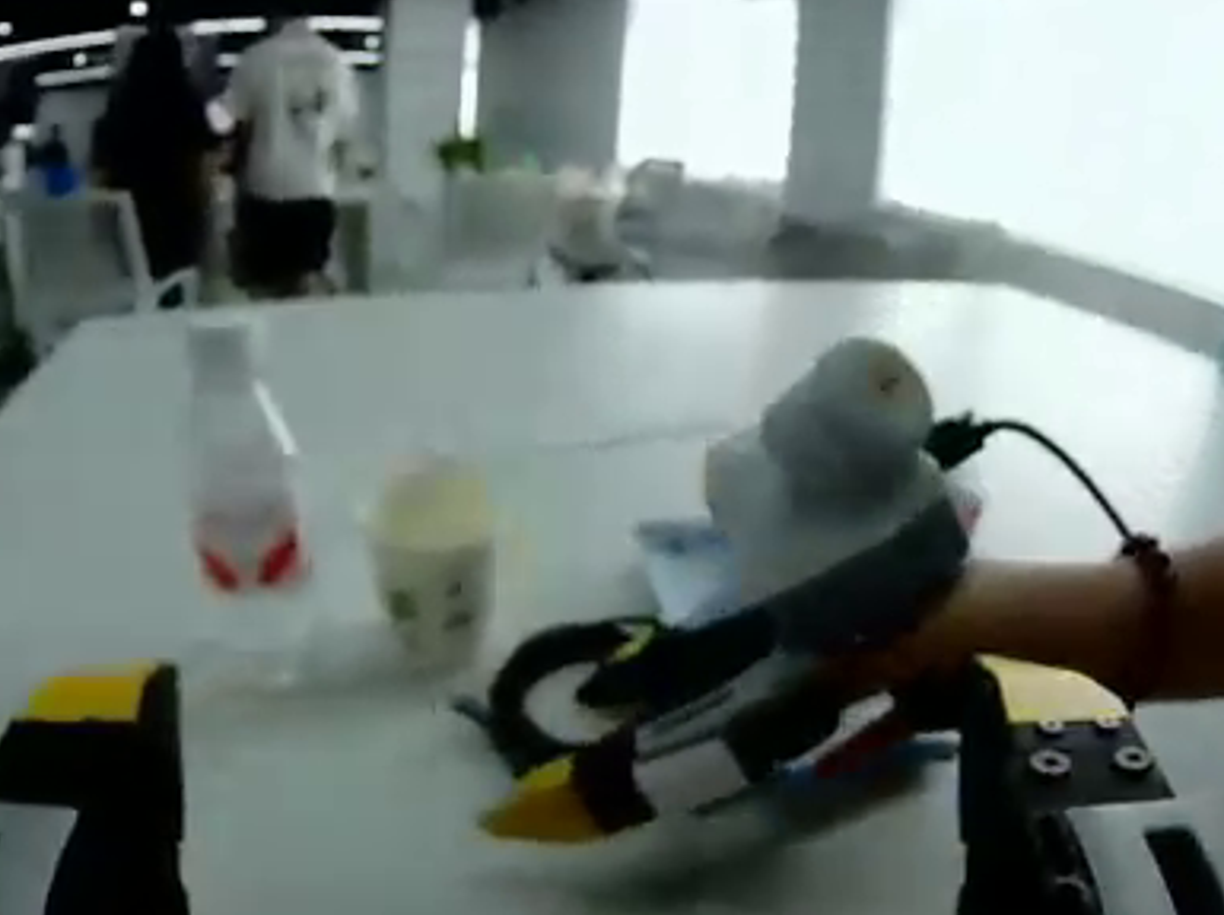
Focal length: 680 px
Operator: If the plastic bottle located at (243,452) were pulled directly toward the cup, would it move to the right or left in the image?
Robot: Right.
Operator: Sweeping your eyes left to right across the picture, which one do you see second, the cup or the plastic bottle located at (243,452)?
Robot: The cup.
